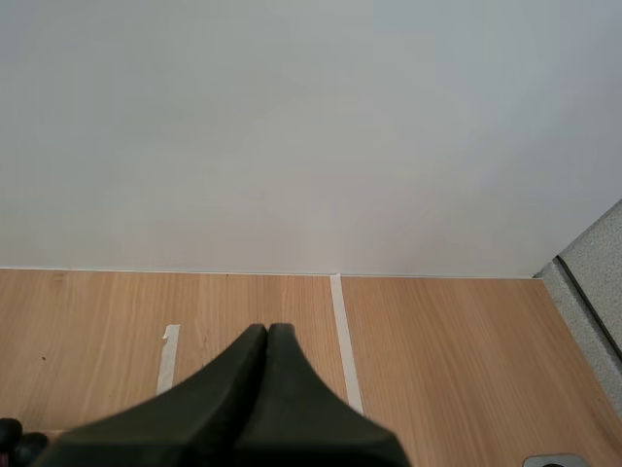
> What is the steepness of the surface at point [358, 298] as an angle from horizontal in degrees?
0 degrees
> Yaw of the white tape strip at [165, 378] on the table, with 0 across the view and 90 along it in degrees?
84 degrees
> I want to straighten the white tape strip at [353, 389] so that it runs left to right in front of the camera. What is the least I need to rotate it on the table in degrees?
84 degrees
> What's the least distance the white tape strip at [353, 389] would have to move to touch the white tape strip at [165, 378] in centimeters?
15 centimetres
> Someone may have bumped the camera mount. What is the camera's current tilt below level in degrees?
49 degrees
